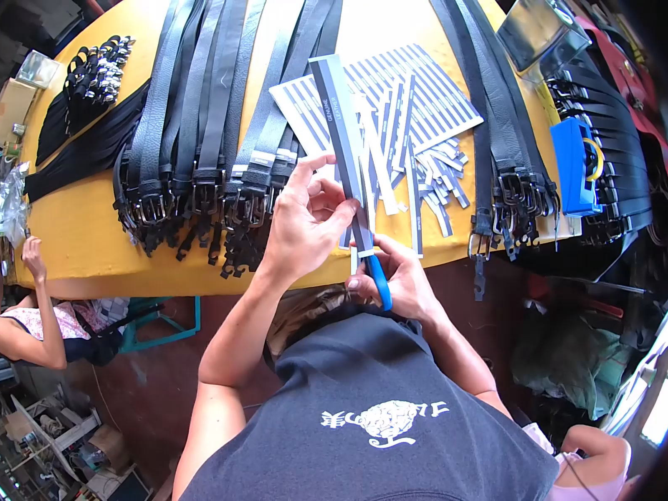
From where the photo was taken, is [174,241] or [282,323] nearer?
[174,241]

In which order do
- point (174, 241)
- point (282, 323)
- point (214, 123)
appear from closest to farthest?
point (214, 123)
point (174, 241)
point (282, 323)

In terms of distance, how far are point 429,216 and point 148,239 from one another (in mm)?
532

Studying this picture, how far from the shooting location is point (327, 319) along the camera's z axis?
53.2 cm

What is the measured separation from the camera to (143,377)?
1.282 metres

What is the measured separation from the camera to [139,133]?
351 millimetres

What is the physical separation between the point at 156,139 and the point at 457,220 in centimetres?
55.9

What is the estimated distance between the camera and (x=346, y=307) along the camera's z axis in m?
0.544

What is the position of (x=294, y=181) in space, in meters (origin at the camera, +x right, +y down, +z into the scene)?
(-0.036, -0.064, 0.229)

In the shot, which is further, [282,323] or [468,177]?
[282,323]

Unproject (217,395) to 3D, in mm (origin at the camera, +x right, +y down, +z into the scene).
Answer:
(-145, 184, 263)

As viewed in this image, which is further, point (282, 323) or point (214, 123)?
point (282, 323)

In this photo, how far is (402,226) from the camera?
16.28 inches

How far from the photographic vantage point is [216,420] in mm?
222

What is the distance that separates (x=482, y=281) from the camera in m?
0.396

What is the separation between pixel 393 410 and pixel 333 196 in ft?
0.756

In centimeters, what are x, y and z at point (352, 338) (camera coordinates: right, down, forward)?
(3.1, 14.1, 39.7)

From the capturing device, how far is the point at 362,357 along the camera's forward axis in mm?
336

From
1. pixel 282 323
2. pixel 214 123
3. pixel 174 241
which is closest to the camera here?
pixel 214 123

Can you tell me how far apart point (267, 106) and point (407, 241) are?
33.0 centimetres

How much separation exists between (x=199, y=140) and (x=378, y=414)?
499 mm

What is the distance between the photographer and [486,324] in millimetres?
1505

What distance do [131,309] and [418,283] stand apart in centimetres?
103.0
